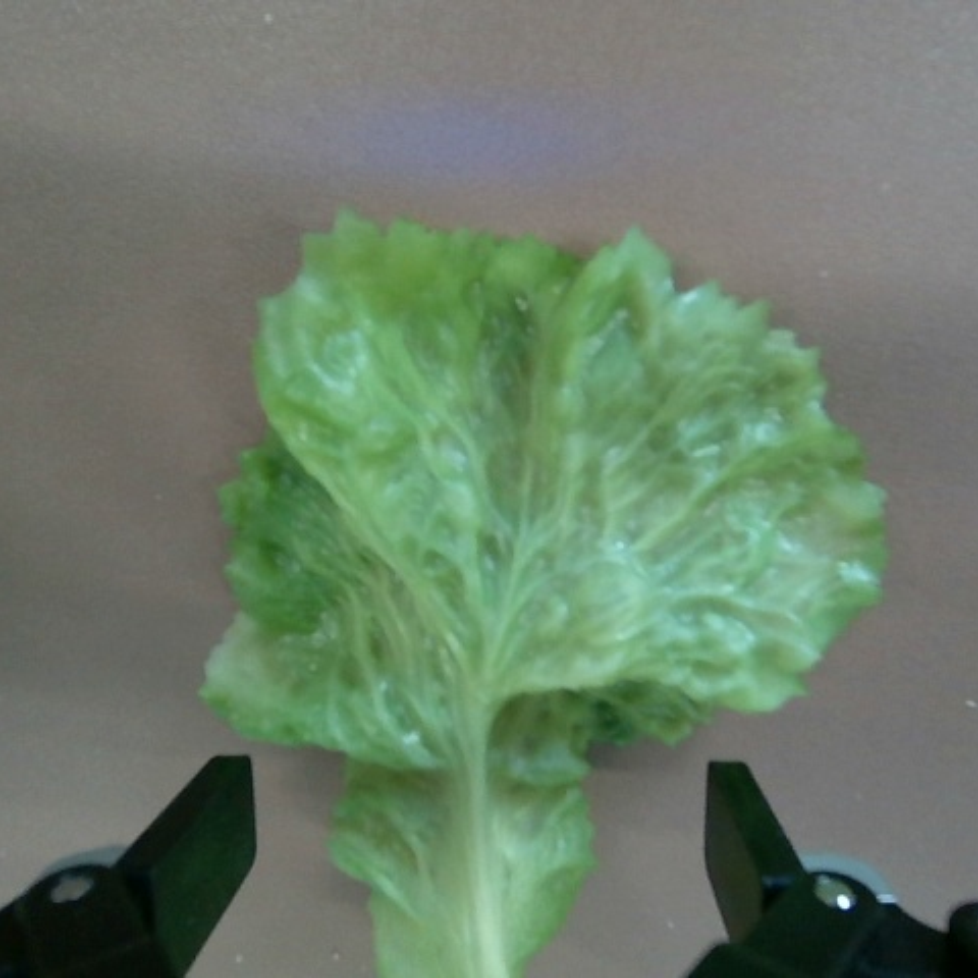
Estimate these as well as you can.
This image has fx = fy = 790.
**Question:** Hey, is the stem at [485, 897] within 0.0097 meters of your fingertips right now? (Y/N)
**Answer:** N

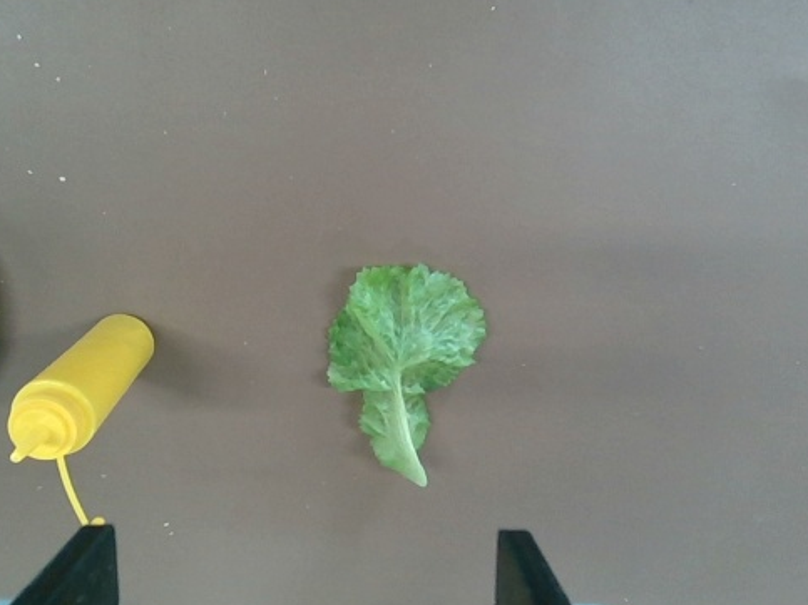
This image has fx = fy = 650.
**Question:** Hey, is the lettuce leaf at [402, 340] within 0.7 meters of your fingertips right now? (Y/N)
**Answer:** Y

